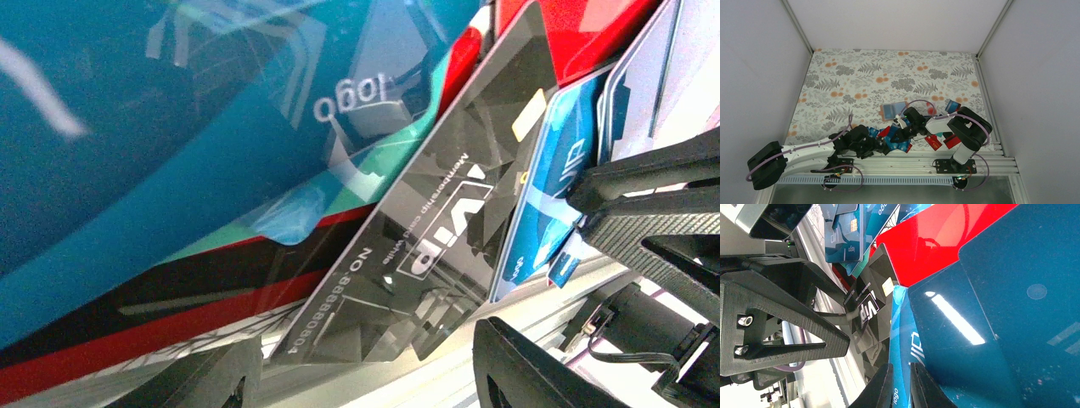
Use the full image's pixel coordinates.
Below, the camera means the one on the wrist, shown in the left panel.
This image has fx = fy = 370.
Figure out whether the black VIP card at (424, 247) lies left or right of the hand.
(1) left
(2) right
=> (2) right
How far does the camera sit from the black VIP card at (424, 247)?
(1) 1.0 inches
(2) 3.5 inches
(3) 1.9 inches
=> (2) 3.5 inches
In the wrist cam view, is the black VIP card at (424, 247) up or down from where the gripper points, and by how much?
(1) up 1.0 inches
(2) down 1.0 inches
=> (1) up 1.0 inches
